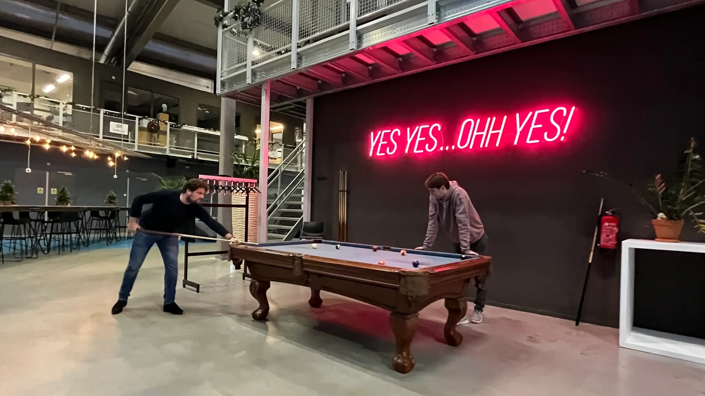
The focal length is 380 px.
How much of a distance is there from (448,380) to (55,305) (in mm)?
4828

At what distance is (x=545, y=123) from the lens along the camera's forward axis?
4881 mm

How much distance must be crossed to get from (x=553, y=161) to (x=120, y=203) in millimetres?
15857

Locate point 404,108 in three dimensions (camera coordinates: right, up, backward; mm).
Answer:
(901, 1489, -6457)

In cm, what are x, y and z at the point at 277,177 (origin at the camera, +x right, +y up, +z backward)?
(-196, 53, -1039)

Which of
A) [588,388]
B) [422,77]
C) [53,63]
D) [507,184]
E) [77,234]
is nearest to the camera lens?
[588,388]

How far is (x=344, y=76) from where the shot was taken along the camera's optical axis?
22.7 ft

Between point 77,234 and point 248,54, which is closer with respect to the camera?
point 248,54

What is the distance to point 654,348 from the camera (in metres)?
3.46

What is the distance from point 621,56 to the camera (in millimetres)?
4353

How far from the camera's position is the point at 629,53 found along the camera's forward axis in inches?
169

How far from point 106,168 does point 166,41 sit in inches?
210

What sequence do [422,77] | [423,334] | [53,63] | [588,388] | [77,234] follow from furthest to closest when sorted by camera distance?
[53,63]
[77,234]
[422,77]
[423,334]
[588,388]

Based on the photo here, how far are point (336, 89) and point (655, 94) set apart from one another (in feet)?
16.0

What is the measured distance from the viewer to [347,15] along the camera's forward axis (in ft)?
18.4

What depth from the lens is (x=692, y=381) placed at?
2830mm

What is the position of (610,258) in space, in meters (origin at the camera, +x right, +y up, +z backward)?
(3.02, -0.71, -4.28)

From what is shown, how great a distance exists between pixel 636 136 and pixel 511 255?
2024 mm

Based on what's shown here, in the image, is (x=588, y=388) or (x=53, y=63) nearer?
(x=588, y=388)

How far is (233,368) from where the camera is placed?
3.04 metres

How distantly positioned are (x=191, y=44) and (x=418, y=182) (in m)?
13.1

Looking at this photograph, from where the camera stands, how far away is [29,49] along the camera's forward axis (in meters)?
13.8

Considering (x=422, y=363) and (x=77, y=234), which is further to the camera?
(x=77, y=234)
